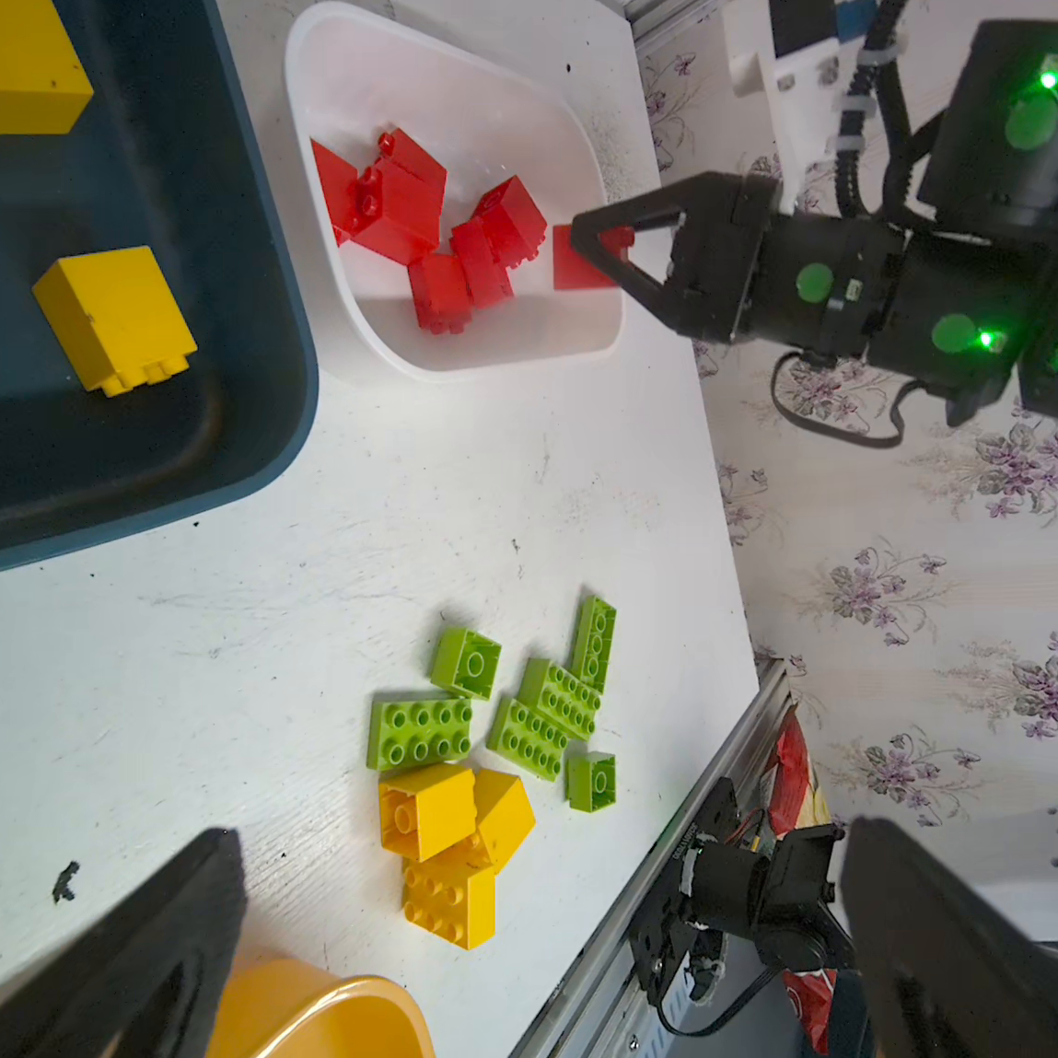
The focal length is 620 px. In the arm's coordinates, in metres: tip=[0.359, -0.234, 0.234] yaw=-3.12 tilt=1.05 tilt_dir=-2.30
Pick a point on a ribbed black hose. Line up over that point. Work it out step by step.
Ribbed black hose: at (866, 78)
Going straight down, the gripper lands at: (107, 734)
Gap right in the picture ≈ 0.150 m
Gap up in the picture ≈ 0.227 m
Picture right, in the arm's axes = (cos(yaw), sin(yaw)) = (cos(-3.12), sin(-3.12)) = (-1.000, -0.022)
Picture up, in the arm's axes = (-sin(yaw), cos(yaw)) = (0.022, -1.000)
Move = gap right × picture right + gap up × picture up = 0.150 × (-1.000, -0.022) + 0.227 × (0.022, -1.000) = (-0.145, -0.230) m
Target = tip + move = (0.359, -0.234) + (-0.145, -0.230) = (0.214, -0.464) m
Length of the move = √((-0.145)² + (-0.230)²) = 0.272 m
Lined up already (within 0.02 m)? 0.272 ≥ 0.02, so no
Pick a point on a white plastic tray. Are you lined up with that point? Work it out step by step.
White plastic tray: at (374, 78)
Going straight down, the gripper lands at: (107, 734)
Gap right in the picture ≈ 0.070 m
Gap up in the picture ≈ 0.305 m
Picture right, in the arm's axes = (cos(yaw), sin(yaw)) = (cos(-3.12), sin(-3.12)) = (-1.000, -0.022)
Picture up, in the arm's axes = (-sin(yaw), cos(yaw)) = (0.022, -1.000)
Move = gap right × picture right + gap up × picture up = 0.070 × (-1.000, -0.022) + 0.305 × (0.022, -1.000) = (-0.063, -0.307) m
Target = tip + move = (0.359, -0.234) + (-0.063, -0.307) = (0.296, -0.541) m
Length of the move = √((-0.063)² + (-0.307)²) = 0.313 m
Lined up (within 0.02 m)? 0.313 ≥ 0.02, so no
